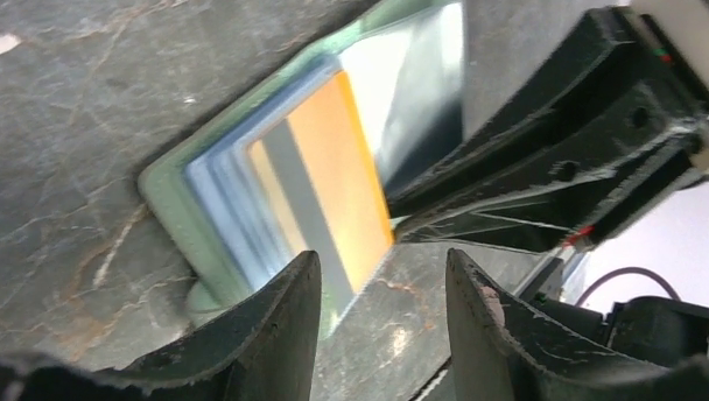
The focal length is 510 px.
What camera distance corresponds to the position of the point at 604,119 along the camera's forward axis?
0.179 meters

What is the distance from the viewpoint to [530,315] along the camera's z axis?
3.65 inches

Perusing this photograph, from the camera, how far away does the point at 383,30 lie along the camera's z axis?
0.647ft

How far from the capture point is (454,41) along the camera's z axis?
0.752 feet

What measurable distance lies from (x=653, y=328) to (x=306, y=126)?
0.347m

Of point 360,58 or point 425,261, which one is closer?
point 360,58

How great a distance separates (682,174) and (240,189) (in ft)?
0.535

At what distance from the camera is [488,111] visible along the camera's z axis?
0.322 meters

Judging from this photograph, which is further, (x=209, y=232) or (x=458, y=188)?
(x=458, y=188)

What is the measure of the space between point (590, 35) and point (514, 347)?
15.5 cm

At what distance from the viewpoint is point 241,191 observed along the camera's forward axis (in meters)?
0.155

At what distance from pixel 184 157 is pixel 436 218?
111 mm

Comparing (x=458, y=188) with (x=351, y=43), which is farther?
(x=458, y=188)

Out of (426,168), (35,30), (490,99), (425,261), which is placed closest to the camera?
(35,30)

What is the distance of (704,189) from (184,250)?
0.660 m

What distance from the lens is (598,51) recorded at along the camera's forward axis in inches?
7.24

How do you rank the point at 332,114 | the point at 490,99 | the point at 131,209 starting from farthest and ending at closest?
1. the point at 490,99
2. the point at 332,114
3. the point at 131,209

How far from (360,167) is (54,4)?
112 millimetres

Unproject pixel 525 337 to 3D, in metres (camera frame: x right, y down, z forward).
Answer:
(0.028, 0.023, 0.082)

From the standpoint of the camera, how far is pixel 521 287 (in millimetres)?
454

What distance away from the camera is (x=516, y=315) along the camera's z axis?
0.093 meters

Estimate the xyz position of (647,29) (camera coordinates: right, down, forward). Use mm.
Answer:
(113, -66, 186)

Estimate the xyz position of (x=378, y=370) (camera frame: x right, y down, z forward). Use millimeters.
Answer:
(13, 90, 266)
